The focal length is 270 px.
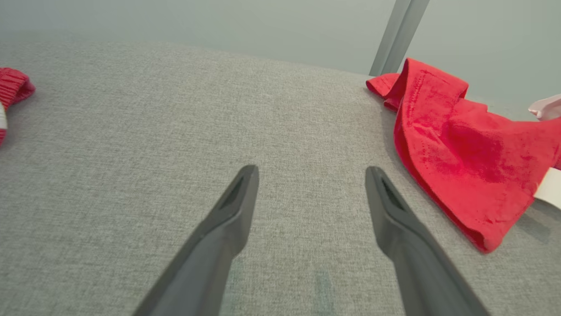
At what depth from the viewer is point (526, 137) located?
182 mm

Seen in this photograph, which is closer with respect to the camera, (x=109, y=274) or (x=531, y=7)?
(x=109, y=274)

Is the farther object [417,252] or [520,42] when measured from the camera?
[520,42]

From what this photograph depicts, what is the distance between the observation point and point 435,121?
0.713 feet

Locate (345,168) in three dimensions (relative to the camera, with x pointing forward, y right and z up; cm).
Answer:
(20.3, 5.0, -0.8)

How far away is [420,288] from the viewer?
6.3cm

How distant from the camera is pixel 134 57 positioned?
11.60 inches

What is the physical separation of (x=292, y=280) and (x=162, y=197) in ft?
0.296

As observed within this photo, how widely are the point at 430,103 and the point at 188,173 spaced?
20.1 centimetres

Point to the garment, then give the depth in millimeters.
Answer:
[466,158], 204 millimeters

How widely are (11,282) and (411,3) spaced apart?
0.716 metres

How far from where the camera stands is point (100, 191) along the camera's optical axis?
163 millimetres

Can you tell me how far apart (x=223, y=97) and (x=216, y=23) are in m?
0.425

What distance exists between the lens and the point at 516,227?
0.183 meters

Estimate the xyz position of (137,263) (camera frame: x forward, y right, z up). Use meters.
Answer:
(0.137, -0.071, -0.053)

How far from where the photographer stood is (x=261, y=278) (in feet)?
0.455

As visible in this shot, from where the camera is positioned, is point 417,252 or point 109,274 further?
point 109,274

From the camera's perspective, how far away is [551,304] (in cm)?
14.4
